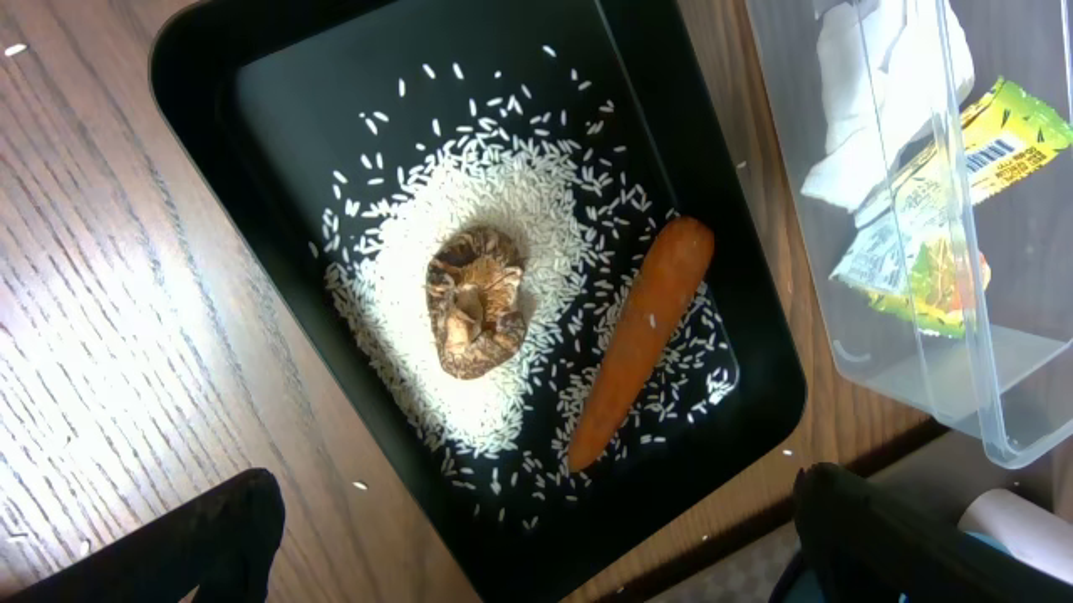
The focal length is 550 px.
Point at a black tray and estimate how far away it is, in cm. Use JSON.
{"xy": [252, 101], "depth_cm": 20.9}
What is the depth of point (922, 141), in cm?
21.7
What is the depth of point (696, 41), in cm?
26.4
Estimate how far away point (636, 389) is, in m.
0.26
